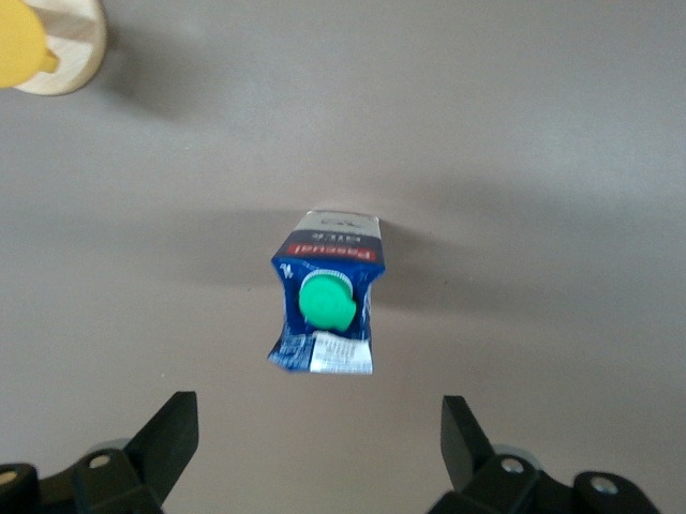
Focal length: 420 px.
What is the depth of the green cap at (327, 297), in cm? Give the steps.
True size: about 3.5 cm
Opposite edges: (324, 329), (331, 271)
Size in the image = sqrt((331 - 324)^2 + (329 - 271)^2) = 58 px
Distance = focal length * true size / size in the image = 420 * 3.5 / 58 = 25.3 cm
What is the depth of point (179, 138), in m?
0.413
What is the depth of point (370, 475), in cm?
51.8
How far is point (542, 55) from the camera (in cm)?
38.5
